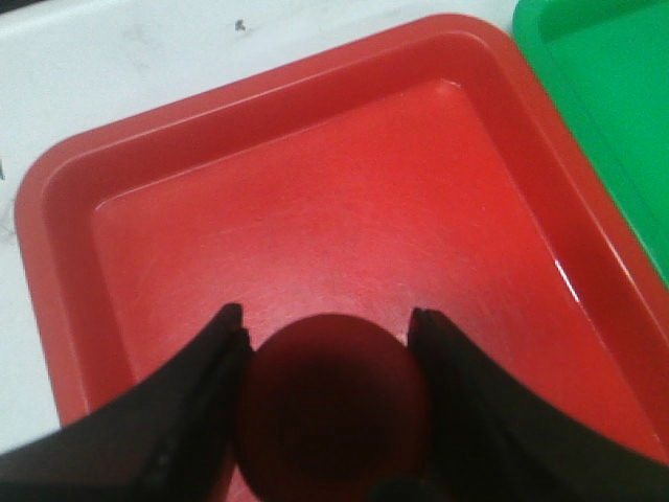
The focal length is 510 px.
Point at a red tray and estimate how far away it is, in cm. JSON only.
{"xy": [389, 173], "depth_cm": 27.7}
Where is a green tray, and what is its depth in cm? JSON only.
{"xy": [598, 52], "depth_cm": 30.3}
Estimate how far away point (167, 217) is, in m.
0.267
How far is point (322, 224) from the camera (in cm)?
26.7
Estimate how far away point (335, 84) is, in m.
0.268
